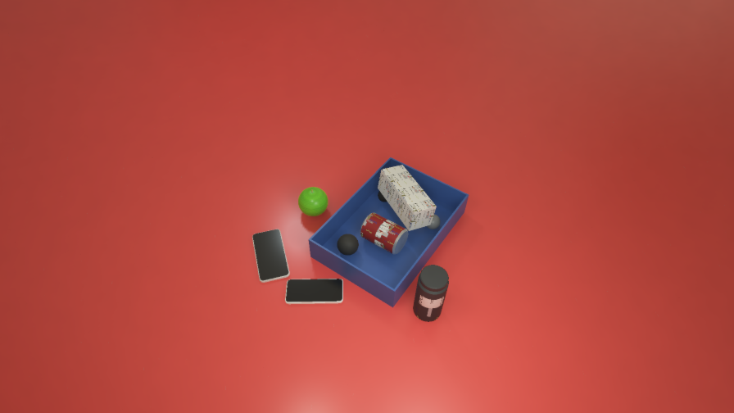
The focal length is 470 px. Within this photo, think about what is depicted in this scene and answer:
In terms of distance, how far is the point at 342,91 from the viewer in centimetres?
174.7

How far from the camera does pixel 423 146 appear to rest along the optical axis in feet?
5.090

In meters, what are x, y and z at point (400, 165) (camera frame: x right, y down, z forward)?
(0.098, -0.122, 1.393)

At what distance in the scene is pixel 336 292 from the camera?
117.0 cm

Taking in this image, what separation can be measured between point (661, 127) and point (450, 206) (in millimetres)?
867

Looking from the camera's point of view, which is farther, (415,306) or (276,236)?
(276,236)

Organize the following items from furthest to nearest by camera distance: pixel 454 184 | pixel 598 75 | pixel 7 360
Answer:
pixel 598 75
pixel 454 184
pixel 7 360

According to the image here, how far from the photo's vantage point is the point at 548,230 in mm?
1324

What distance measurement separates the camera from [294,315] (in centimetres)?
113.7

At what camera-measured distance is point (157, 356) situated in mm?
1064

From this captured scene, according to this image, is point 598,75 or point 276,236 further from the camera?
point 598,75

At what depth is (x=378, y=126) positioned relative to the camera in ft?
5.298

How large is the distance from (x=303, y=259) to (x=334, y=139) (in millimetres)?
486

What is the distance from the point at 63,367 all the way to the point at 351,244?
701mm

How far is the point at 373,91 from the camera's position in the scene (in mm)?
1750

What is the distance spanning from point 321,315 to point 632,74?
1.565 metres

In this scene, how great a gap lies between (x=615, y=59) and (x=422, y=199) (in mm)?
1250

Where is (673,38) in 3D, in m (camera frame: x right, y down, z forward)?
(1.329, -0.725, 2.044)

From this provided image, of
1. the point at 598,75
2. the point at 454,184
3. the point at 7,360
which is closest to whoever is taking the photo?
the point at 7,360

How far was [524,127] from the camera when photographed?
1625mm

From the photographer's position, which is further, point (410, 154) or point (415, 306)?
point (410, 154)

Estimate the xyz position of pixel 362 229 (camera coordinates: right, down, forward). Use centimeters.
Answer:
(-1.2, 6.1, 124.3)

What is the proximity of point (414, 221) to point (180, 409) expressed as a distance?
0.688 metres
